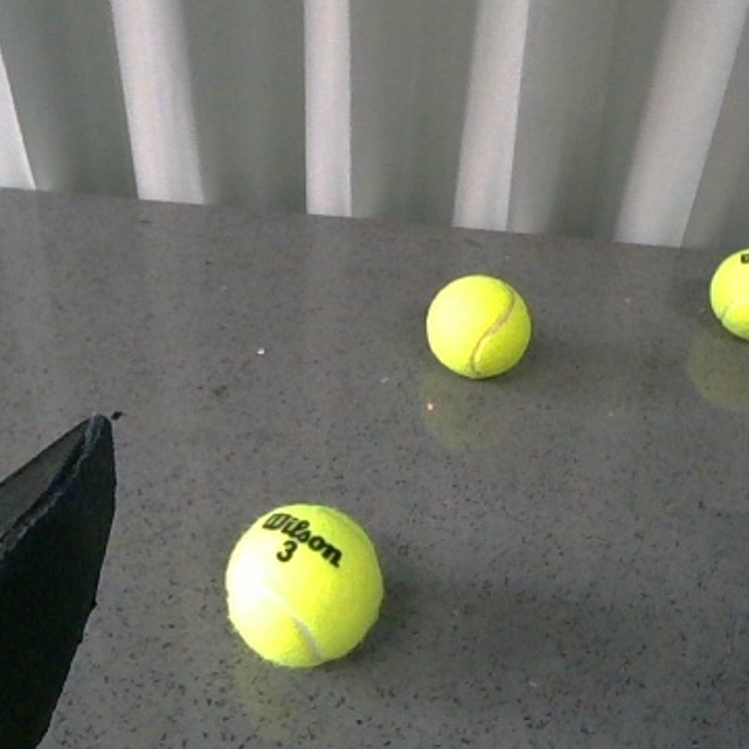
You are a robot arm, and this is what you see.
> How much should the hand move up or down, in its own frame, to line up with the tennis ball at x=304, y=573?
down by 20.6 centimetres
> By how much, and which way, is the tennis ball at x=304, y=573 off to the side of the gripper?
left by 3.6 centimetres
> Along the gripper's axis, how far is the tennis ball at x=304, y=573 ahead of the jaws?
about 15.8 centimetres
